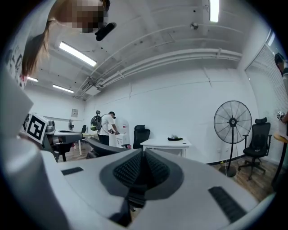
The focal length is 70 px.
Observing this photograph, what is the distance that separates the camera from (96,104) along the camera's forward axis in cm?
326.2

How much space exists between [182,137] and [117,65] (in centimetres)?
308.5

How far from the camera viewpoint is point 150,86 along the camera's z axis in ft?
6.711

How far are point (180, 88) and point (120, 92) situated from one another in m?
2.166

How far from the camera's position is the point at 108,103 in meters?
2.780

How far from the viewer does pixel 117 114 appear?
2.400m

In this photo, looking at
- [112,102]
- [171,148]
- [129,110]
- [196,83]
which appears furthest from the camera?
[112,102]

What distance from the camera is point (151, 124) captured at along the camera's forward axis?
72.20 inches

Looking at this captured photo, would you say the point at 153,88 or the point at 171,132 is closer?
the point at 171,132

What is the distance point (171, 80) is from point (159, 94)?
0.550m

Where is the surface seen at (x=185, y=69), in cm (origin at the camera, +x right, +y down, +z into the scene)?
(125.8, -137.9, 166.4)

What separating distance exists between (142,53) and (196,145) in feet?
10.975

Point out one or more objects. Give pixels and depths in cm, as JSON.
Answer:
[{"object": "white table", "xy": [165, 144], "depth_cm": 111.5}]

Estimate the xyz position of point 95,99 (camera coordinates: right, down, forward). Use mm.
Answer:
(-2813, -828, 3386)

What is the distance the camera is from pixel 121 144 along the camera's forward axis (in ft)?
5.950

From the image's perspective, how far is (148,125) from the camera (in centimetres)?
185.6

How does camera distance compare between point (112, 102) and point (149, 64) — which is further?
point (112, 102)

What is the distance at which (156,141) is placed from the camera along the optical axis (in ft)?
4.374
